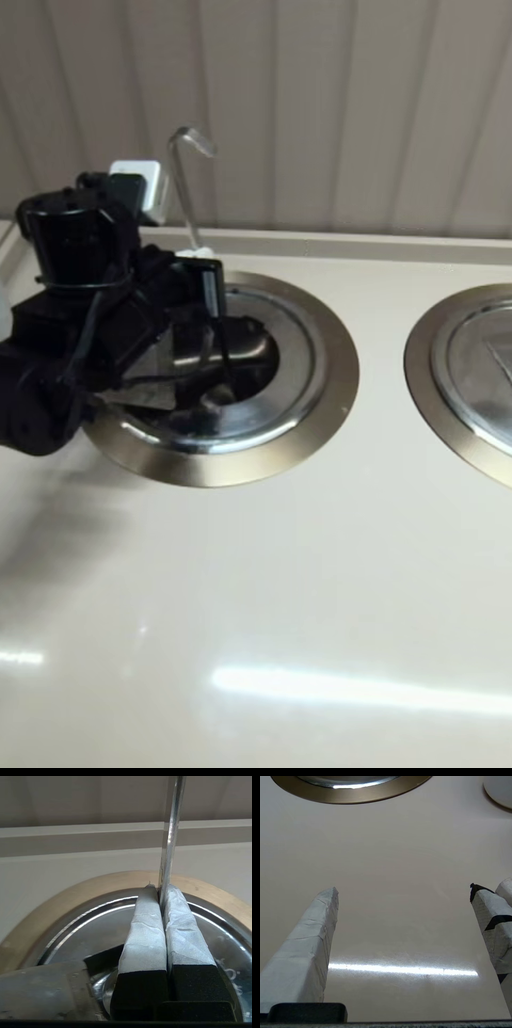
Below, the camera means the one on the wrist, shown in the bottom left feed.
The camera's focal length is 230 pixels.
In the depth comparison of the spot at (57, 874) and the spot at (7, 941), the closer one is the spot at (7, 941).
The distance from the camera to the spot at (203, 787) is 28.6 centimeters.
The camera sees the spot at (205, 877) at a depth of 29.5 centimeters.
The spot at (219, 862) and the spot at (10, 927) differ in depth, and the closer of them is the spot at (10, 927).
Measured from the camera, the spot at (93, 942) is 22.5 centimeters away.
Taking depth into account, the spot at (205, 877) and the spot at (7, 941) are 23.8 centimeters apart.
